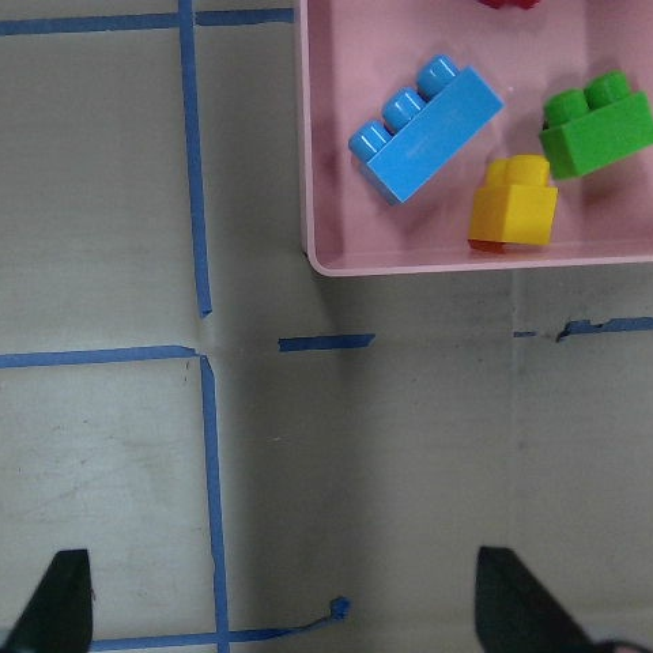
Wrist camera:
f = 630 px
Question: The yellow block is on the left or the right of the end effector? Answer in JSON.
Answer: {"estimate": "right"}

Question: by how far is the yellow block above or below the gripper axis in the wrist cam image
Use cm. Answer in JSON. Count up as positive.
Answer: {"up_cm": 11.2}

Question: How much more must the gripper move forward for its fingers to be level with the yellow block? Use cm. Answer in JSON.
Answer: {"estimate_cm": 26.6}

